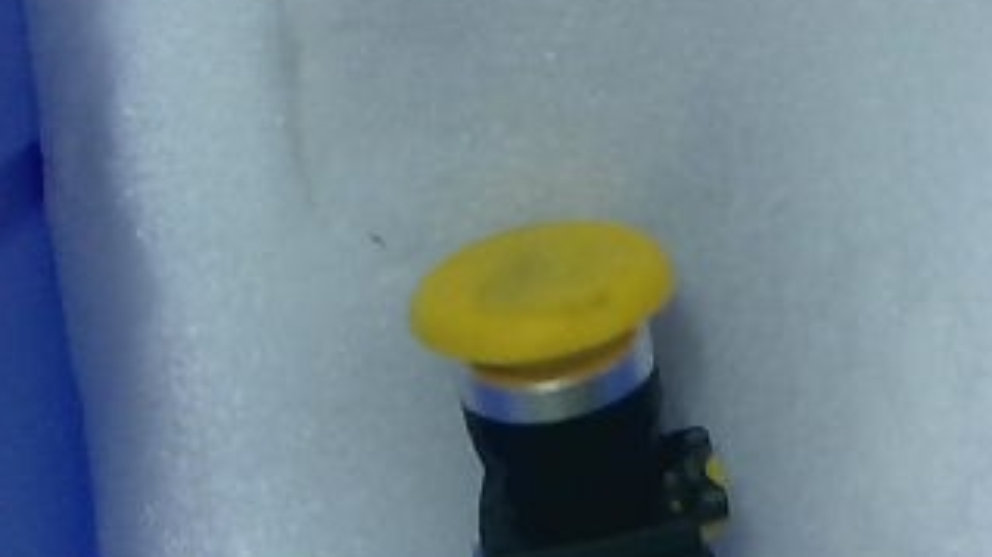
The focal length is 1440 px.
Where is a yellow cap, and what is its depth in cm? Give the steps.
Location: (542, 294)
Opposite edges: (415, 326), (669, 263)
Apparent span = sqrt((669 - 415)^2 + (326 - 263)^2) = 262 px
Physical span: about 3.7 cm
Distance = focal length * physical span / apparent span = 1440 * 3.7 / 262 = 20.3 cm
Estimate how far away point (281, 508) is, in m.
0.24
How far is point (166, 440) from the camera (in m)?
0.23
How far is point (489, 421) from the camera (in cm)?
20.1
